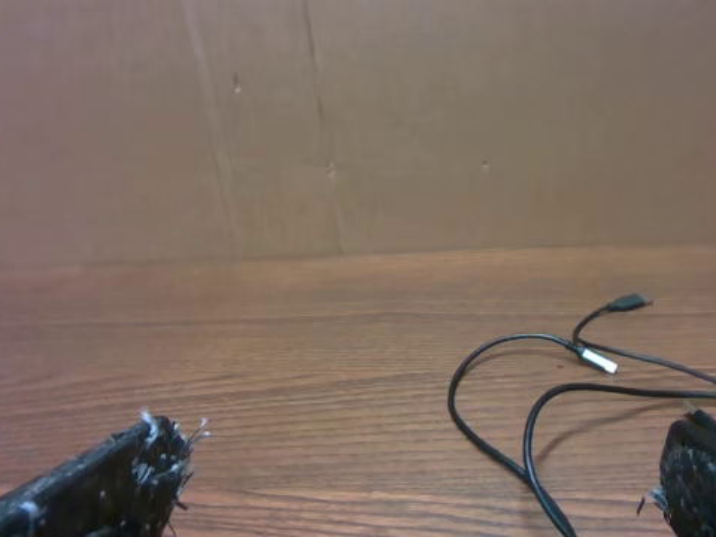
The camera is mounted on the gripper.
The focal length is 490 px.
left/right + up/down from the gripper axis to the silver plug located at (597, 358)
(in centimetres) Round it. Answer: Right 14 cm; down 17 cm
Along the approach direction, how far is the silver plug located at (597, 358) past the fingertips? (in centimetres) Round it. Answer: 26 cm
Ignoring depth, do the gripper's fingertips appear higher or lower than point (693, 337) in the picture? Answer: Lower
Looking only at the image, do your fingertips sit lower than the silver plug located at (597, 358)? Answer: Yes
